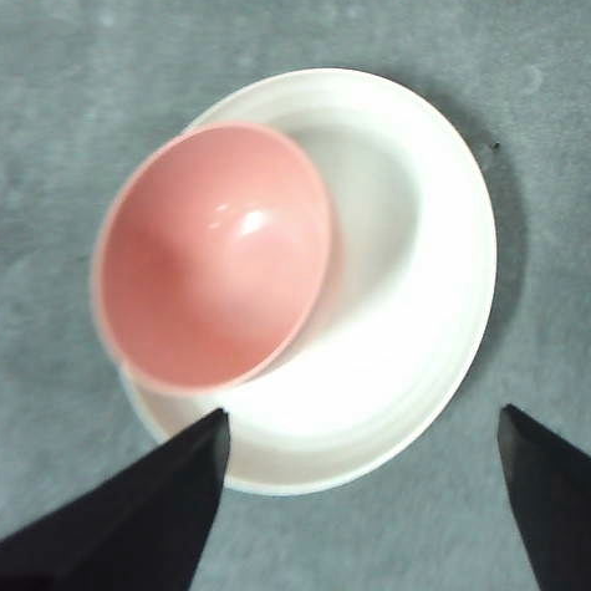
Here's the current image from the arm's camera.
| range to the bowl at column 212, row 249 from gripper tips (cm) | 20.3 |
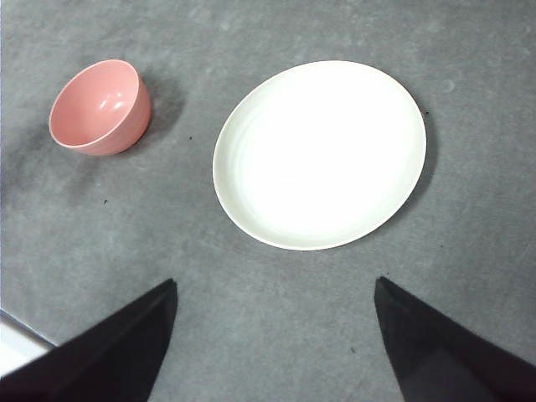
| range to the bowl at column 101, row 110 from gripper tips (cm) | 44.4 |
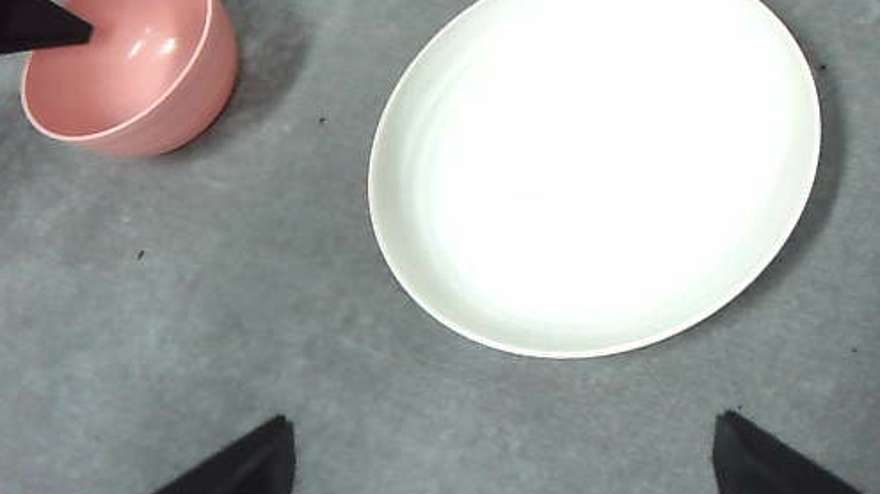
| range to the bowl at column 134, row 91 from gripper tips (cm) | 43.5 |
